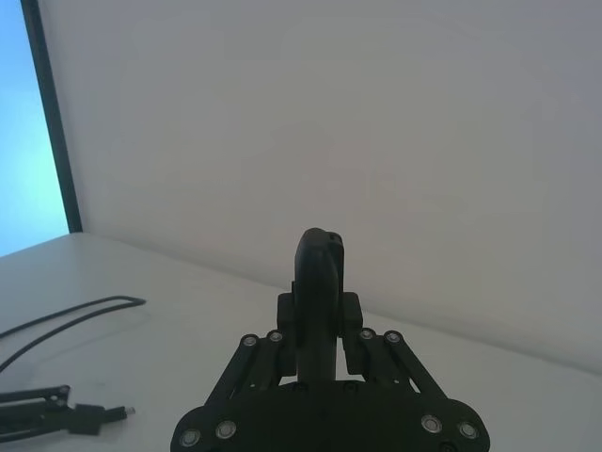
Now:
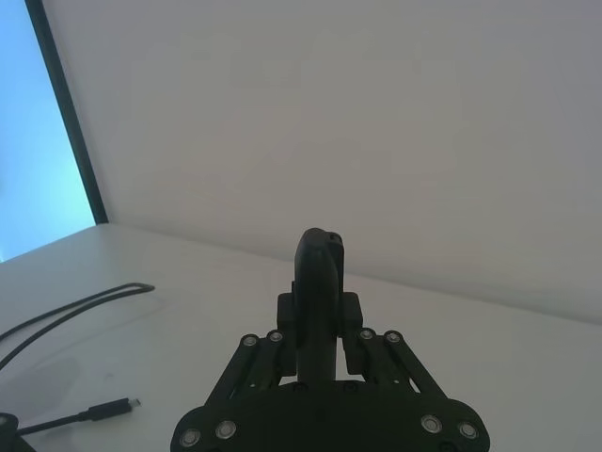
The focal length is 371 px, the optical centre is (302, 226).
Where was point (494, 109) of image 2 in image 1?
[452, 170]
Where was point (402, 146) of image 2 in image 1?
[375, 191]
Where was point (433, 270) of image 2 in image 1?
[394, 299]
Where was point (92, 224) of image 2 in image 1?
[66, 233]
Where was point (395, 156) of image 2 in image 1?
[368, 199]
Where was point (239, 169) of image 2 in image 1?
[224, 195]
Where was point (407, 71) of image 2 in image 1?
[384, 130]
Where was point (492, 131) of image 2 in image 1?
[450, 188]
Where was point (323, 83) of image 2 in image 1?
[310, 129]
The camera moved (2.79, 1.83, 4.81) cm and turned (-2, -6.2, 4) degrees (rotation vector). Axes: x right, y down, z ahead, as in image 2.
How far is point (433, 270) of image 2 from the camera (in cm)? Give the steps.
Same point in image 1: (394, 299)
Lens distortion: small
Corrected for the turn = (394, 299) rotated by (2, 6.2, -4) degrees = (442, 280)
Disparity in y = 280 - 270 = 10 px
Pixels from centre = 280 - 226 = 54 px
Depth = (focal length × move down - pixels from centre × move ahead) / disparity = (371 × 1.83 - 54 × 4.81) / 10 = (678.93 - 259.74) / 10 = 419.19 / 10 = 41.9 cm
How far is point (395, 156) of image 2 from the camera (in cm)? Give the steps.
Same point in image 1: (368, 199)
Lens distortion: small
Corrected for the turn = (368, 199) rotated by (2, 6.2, -4) degrees = (408, 179)
Disparity in y = 179 - 156 = 23 px
Pixels from centre = 179 - 226 = -47 px
Depth = (focal length × move down - pixels from centre × move ahead) / disparity = (371 × 1.83 - (-47) × 4.81) / 23 = (678.93 - (-226.07)) / 23 = 905 / 23 = 39.3 cm
